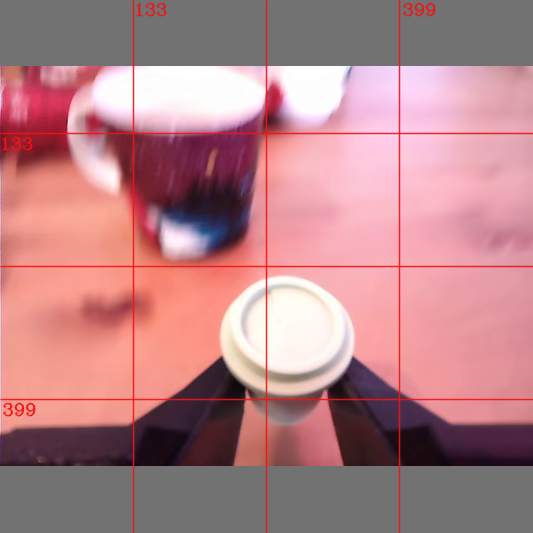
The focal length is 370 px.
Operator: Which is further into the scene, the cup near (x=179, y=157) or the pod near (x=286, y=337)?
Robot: The cup.
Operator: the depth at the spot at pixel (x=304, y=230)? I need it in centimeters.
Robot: Approximately 24.1 cm.
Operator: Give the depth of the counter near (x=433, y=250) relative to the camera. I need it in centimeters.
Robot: Approximately 23.2 cm.
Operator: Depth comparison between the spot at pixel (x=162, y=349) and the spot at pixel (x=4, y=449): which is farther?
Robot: The spot at pixel (x=162, y=349).
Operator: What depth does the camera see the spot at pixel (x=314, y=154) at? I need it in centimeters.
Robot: Approximately 32.0 cm.
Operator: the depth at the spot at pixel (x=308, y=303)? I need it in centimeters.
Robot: Approximately 10.5 cm.
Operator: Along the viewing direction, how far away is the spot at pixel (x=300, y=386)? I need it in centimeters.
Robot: Approximately 9.1 cm.
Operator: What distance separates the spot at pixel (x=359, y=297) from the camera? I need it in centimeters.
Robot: Approximately 19.9 cm.
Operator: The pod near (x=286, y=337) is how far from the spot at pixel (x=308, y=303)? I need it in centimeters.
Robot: Approximately 1.3 cm.
